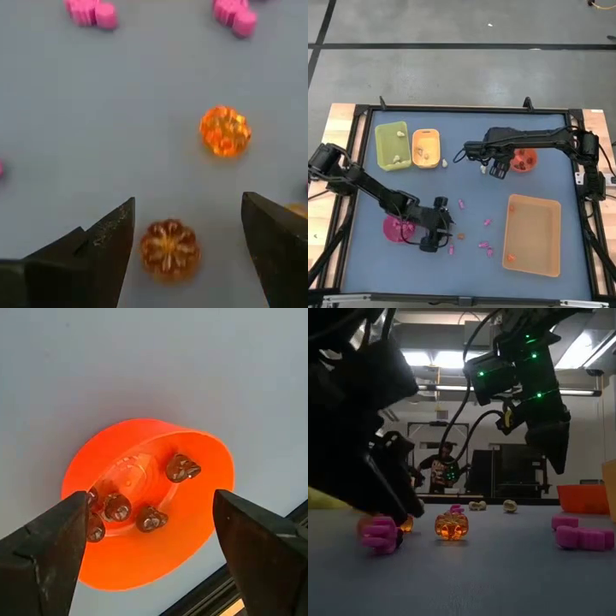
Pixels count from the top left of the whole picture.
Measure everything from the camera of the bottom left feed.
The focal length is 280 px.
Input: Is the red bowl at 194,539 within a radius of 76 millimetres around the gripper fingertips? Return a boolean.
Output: False
